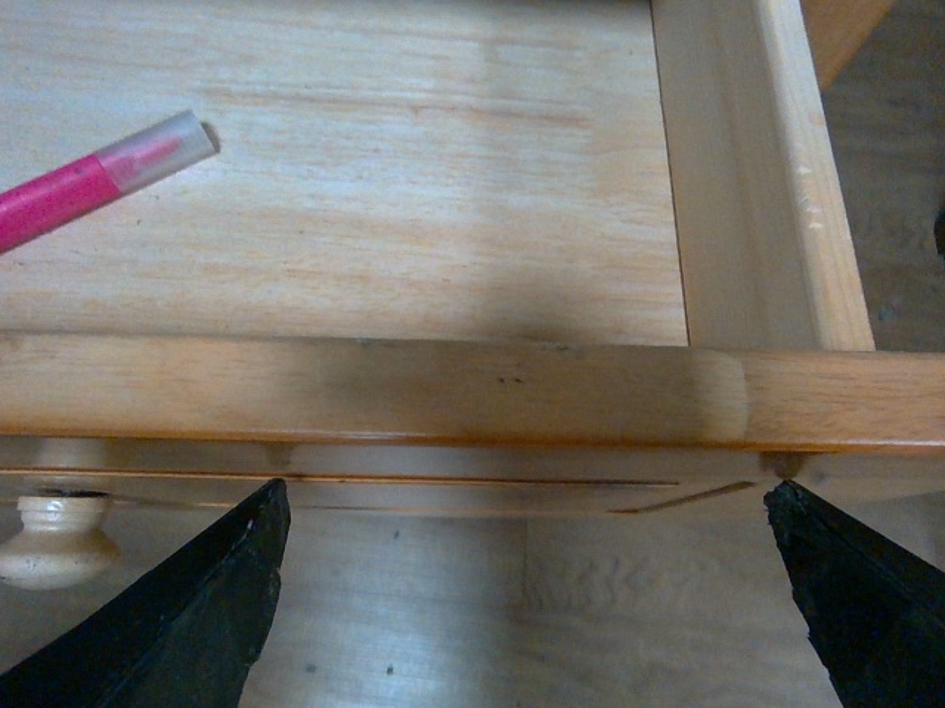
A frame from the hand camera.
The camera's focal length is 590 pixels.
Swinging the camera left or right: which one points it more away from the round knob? right
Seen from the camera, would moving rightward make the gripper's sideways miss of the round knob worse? yes
